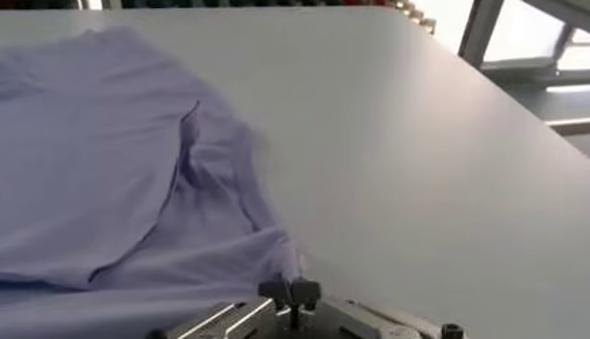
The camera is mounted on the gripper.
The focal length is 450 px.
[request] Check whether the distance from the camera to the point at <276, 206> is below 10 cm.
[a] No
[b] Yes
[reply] a
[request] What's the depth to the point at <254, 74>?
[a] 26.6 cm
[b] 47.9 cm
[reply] b
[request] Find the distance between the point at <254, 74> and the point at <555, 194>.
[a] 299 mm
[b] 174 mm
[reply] a
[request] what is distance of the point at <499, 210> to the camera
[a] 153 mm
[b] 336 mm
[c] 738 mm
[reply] b
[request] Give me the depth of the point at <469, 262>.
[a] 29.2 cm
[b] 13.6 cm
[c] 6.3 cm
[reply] a
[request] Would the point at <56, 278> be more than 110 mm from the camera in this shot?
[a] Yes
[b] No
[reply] a
